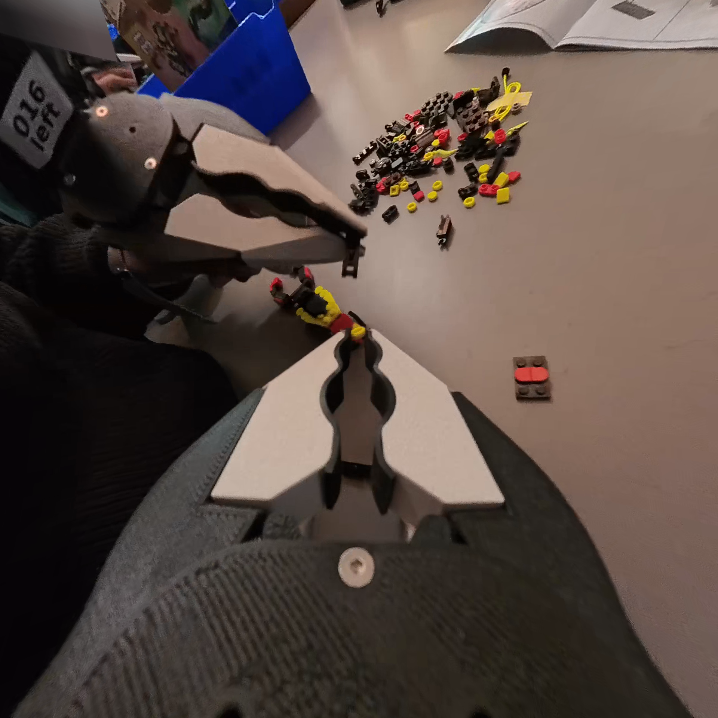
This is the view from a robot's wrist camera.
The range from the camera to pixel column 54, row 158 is 152 millimeters.
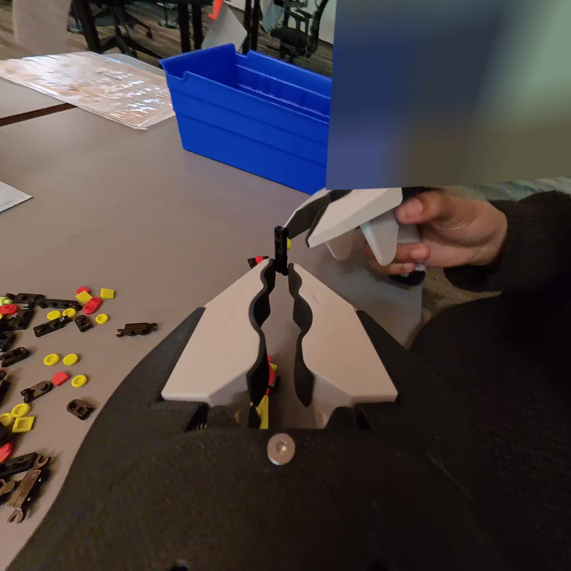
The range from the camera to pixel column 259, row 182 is 364 millimeters.
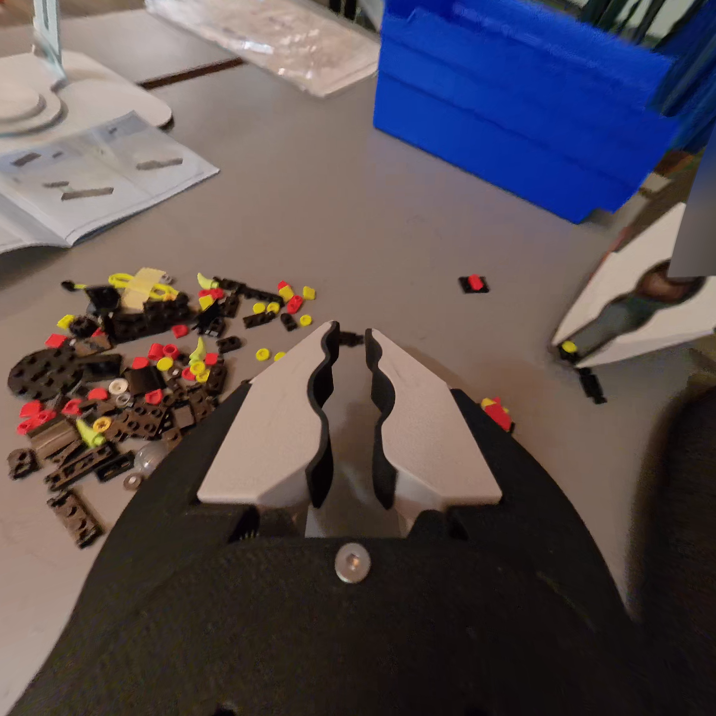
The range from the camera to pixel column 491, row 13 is 377 millimeters.
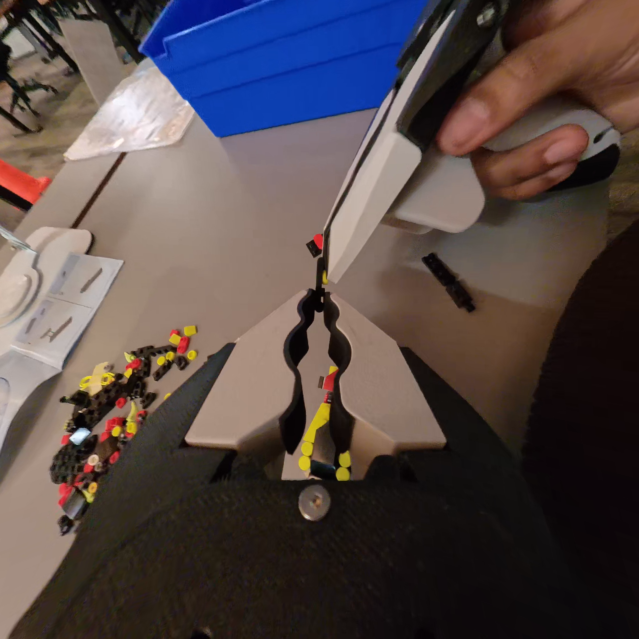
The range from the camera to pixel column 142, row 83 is 511 millimeters.
